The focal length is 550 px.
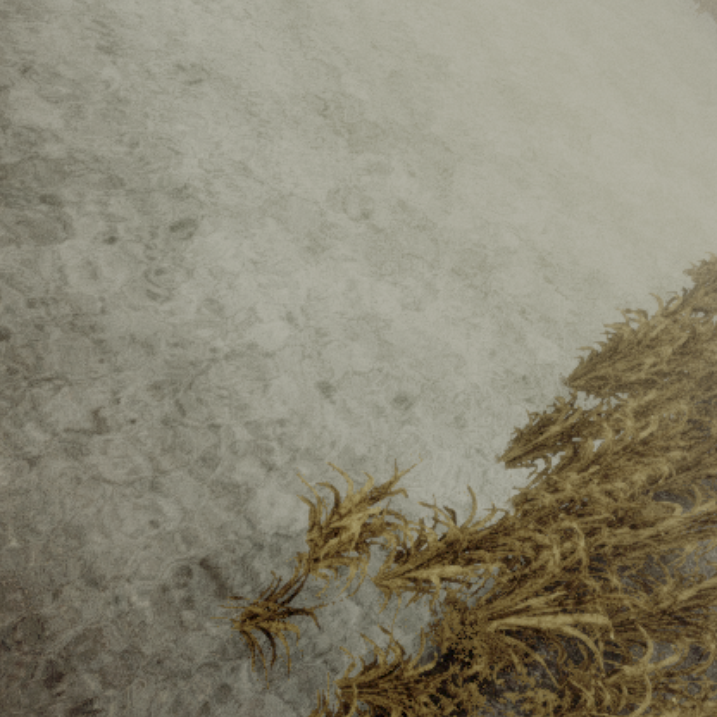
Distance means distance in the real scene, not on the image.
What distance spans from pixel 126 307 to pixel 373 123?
18.9 ft

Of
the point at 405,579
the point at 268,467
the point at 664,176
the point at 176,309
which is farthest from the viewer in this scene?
the point at 664,176

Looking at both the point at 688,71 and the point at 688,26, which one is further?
the point at 688,26

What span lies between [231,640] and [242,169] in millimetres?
5660

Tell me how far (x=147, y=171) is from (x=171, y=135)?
30.5 inches

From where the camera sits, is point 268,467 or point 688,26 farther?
point 688,26

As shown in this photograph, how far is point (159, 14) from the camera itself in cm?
797

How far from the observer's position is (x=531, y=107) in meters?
13.1

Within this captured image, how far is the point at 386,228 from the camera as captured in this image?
8321 millimetres

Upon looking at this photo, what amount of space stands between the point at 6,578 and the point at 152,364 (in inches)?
89.6

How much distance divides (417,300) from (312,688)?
5097 millimetres

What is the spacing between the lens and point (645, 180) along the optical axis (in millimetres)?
14486

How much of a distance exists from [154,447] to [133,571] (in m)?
1.13

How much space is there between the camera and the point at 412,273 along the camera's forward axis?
8.12 m

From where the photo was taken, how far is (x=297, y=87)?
8.87 meters

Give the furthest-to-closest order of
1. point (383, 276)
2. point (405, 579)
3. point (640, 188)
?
1. point (640, 188)
2. point (383, 276)
3. point (405, 579)

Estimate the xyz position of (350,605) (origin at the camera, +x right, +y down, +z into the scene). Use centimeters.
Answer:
(-9, 238, 506)

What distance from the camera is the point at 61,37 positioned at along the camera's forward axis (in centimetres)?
679

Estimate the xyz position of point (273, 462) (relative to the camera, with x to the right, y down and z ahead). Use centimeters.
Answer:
(-88, 107, 542)

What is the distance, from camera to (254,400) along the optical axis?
5676 millimetres

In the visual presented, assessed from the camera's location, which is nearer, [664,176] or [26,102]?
[26,102]

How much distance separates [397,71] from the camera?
35.3 feet

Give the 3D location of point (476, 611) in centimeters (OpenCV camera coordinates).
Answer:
(115, 251, 532)
